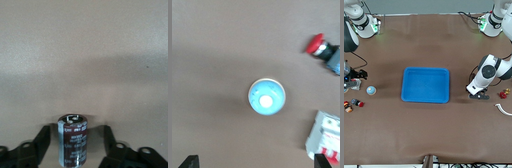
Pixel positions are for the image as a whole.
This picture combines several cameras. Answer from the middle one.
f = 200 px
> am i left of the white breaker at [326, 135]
Yes.
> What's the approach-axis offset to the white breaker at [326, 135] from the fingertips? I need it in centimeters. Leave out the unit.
13
